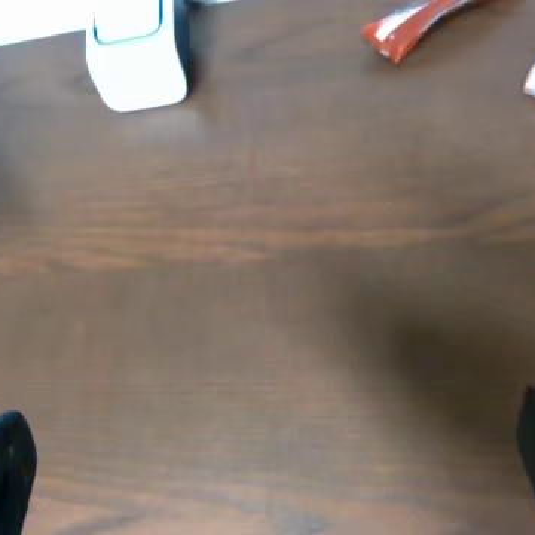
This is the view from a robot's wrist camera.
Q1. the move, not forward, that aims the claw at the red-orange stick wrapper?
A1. Right: 118 mm / up: 81 mm

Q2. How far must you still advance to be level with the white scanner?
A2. 419 mm

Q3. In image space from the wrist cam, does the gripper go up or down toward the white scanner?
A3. Up

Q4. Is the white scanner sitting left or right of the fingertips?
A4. Left

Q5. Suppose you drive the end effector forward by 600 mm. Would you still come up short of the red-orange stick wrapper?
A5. Nope

